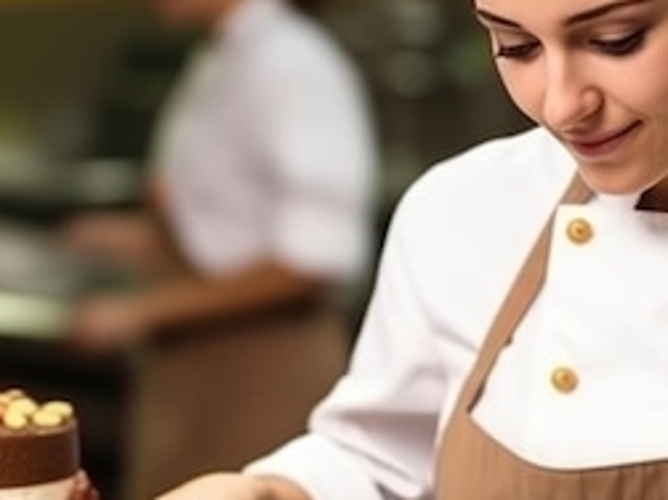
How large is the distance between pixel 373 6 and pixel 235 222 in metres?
1.54

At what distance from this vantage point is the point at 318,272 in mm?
3942

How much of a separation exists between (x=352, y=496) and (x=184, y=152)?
2.17 metres

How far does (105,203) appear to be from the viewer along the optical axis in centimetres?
616

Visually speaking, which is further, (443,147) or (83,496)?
(443,147)

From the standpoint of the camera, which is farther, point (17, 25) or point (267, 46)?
point (17, 25)

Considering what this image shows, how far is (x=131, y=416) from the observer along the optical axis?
4.56 m

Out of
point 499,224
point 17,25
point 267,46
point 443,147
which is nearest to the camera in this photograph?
point 499,224

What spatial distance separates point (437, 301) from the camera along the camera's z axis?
1.98 metres

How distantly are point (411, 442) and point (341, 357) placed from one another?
6.73 feet

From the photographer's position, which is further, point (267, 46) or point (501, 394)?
point (267, 46)

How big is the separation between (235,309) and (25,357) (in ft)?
4.55

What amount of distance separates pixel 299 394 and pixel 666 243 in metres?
2.19

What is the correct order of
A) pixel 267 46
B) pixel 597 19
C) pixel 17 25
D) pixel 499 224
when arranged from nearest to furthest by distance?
pixel 597 19 → pixel 499 224 → pixel 267 46 → pixel 17 25

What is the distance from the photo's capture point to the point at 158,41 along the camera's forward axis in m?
6.27

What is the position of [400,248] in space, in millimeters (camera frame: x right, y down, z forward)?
(52, -1, 2019)

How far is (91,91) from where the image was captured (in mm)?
6407

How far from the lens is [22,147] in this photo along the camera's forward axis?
6656 millimetres

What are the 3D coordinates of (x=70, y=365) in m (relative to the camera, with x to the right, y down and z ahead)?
(-0.54, 0.24, 5.28)

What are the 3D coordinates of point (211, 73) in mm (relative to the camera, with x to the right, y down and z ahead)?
(-195, -281, 4074)

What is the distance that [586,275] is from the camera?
73.7 inches

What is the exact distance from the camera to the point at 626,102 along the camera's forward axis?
5.42 feet

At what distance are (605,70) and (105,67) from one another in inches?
189
